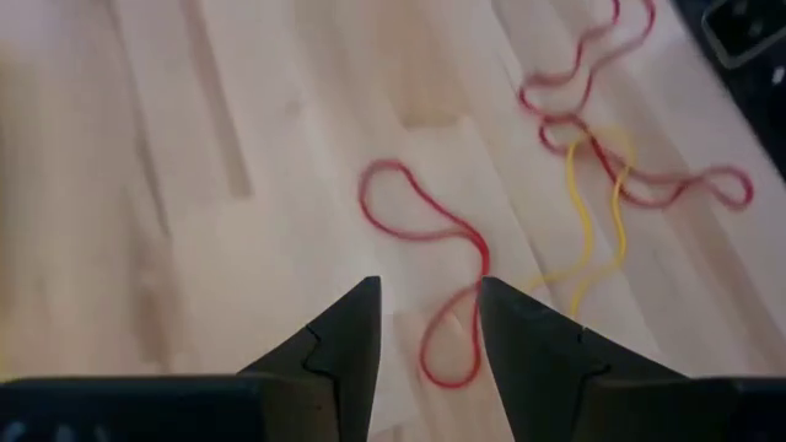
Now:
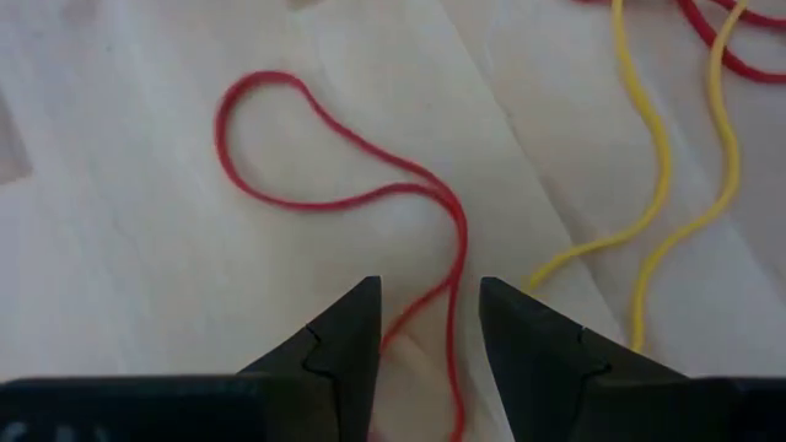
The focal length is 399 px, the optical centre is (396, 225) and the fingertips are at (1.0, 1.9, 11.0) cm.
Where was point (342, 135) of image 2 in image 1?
[424, 199]
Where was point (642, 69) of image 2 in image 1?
[581, 189]
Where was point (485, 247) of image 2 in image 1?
[497, 271]
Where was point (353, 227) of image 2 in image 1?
[429, 253]
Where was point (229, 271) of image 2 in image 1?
[361, 267]
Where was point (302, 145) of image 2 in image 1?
[404, 202]
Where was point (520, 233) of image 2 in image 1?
[515, 266]
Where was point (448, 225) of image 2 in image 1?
[478, 257]
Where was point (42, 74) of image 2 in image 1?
[265, 144]
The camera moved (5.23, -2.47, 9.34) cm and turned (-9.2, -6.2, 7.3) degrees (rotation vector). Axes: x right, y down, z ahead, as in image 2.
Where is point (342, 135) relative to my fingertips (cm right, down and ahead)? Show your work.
Match in image 1: (424, 199)
Lens distortion: small
Without the rotation = (424, 199) rotated by (9.2, 6.2, -7.3) degrees = (461, 126)
Parallax in x = 461 − 342 = 119 px
Pixels from centre = 461 − 396 = 65 px
Depth = (focal length × move right − pixels from centre × move ahead) / parallax = (399 × 5.23 − 65 × 9.34) / 119 = (2086.77 − 607.1) / 119 = 1479.67 / 119 = 12.4 cm
Right of the camera = (x − centre x) × depth / focal length = (342 − 396) × 12.4 / 399 = -1.7 cm
Down from the camera = (y − centre y) × depth / focal length = (135 − 225) × 12.4 / 399 = -2.8 cm
From the fingertips = (right, down, depth) − fingertips = (-1.7, -2.8, 12.4) − (1.0, 1.9, 11.0) = (-2.7, -4.7, 1.4) cm
Between the fingers? no
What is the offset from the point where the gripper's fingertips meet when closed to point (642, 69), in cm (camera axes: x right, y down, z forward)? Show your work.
Match in image 1: (581, 189)
Lens distortion: small
Without the rotation = (581, 189) rotated by (9.2, 6.2, -7.3) degrees = (633, 90)
Parallax in y = 90 − 69 = 21 px
Pixels from centre = 90 − 225 = -135 px
Depth = (focal length × move down − pixels from centre × move ahead) / parallax = (399 × (-2.47) − (-135) × 9.34) / 21 = (-985.53 − (-1260.9)) / 21 = 275.37 / 21 = 13.1 cm
Right of the camera = (x − centre x) × depth / focal length = (642 − 396) × 13.1 / 399 = 8.1 cm
Down from the camera = (y − centre y) × depth / focal length = (69 − 225) × 13.1 / 399 = -5.1 cm
From the fingertips = (right, down, depth) − fingertips = (8.1, -5.1, 13.1) − (1.0, 1.9, 11.0) = (7.1, -7.0, 2.1) cm
Between the fingers? no
